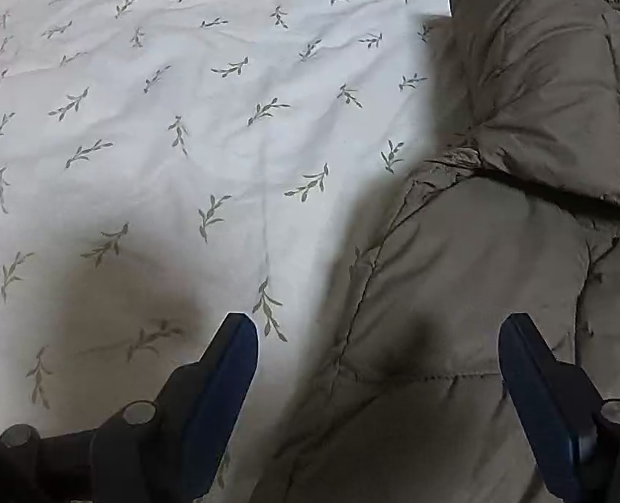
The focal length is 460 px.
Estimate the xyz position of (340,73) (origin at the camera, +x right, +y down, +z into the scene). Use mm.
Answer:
(18, -113, 276)

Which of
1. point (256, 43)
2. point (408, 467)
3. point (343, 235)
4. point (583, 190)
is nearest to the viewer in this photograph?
point (408, 467)

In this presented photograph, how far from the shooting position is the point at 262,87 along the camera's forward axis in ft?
0.86

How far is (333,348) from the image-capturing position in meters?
0.18

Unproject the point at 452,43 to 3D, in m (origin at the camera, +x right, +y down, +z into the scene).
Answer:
(0.108, -0.162, 0.316)

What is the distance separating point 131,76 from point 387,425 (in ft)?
0.79

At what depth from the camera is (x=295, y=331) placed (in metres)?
0.19

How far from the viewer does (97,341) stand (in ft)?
0.57

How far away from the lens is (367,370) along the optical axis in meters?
0.16

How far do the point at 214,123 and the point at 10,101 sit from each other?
0.472 feet

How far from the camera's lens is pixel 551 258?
7.31 inches

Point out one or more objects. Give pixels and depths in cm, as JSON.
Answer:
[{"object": "white leaf-print duvet", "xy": [85, 92], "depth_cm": 24.3}, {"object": "large olive-grey quilted jacket", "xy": [605, 299], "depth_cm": 17.6}]

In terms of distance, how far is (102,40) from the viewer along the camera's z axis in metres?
0.27

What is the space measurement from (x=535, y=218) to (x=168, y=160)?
0.603ft

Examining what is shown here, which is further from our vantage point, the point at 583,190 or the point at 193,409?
the point at 583,190

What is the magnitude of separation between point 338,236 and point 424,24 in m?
0.22

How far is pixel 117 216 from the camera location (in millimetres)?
203

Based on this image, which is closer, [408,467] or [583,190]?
[408,467]
